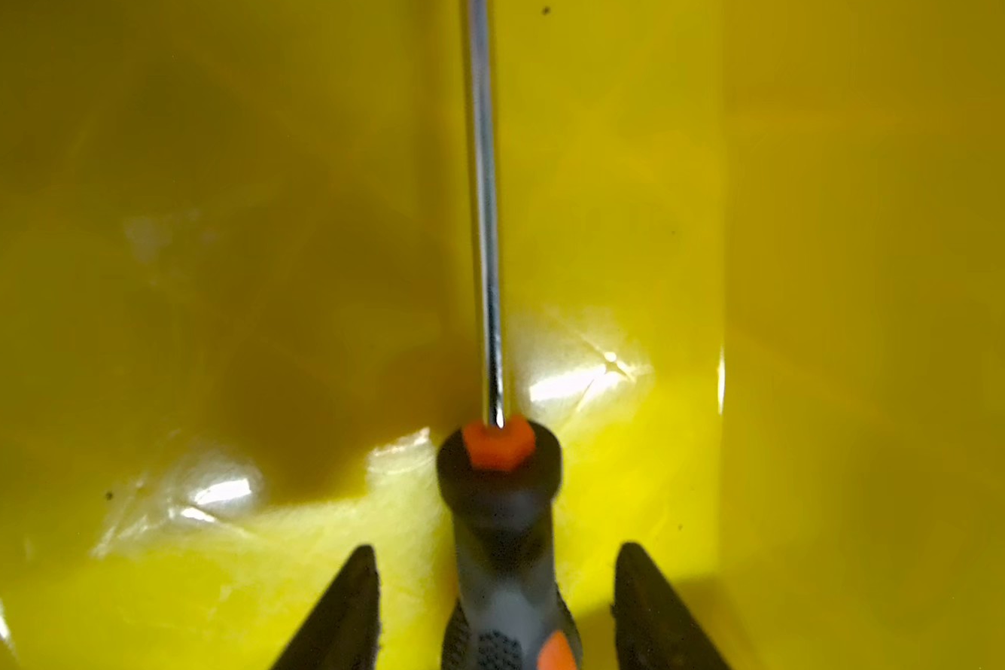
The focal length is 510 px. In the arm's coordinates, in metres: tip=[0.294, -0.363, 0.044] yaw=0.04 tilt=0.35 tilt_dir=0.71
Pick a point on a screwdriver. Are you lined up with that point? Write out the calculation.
Screwdriver: pixel (511, 634)
Going straight down, the gripper lands at: (492, 577)
Gap right in the image ≈ 0.002 m
Gap up in the image ≈ -0.004 m
Image right, in the arm's axes = (cos(yaw), sin(yaw)) = (cos(0.04), sin(0.04)) = (0.999, 0.040)
Image up, in the arm's axes = (-sin(yaw), cos(yaw)) = (-0.040, 0.999)
Move = gap right * image right + gap up * image up = 0.002 * (0.999, 0.040) + (-0.004) * (-0.040, 0.999) = (0.002, -0.004) m
Goal = tip + move = (0.294, -0.363) + (0.002, -0.004) = (0.296, -0.367) m
Length of the move = sqrt(0.002^2 + (-0.004)^2) = 0.004 m
Lined up (within 0.02 m)? 0.004 < 0.02, so yes
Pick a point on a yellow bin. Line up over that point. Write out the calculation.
Yellow bin: pixel (867, 76)
Going straight down, the gripper lands at: (492, 577)
Gap right in the image ≈ 0.054 m
Gap up in the image ≈ 0.081 m
Image right, in the arm's axes = (cos(yaw), sin(yaw)) = (cos(0.04), sin(0.04)) = (0.999, 0.040)
Image up, in the arm's axes = (-sin(yaw), cos(yaw)) = (-0.040, 0.999)
Move = gap right * image right + gap up * image up = 0.054 * (0.999, 0.040) + 0.081 * (-0.040, 0.999) = (0.051, 0.083) m
Goal = tip + move = (0.294, -0.363) + (0.051, 0.083) = (0.345, -0.280) m
Length of the move = sqrt(0.051^2 + 0.083^2) = 0.097 m
Lined up before moving (within 0.02 m)? 0.097 >= 0.02, so no
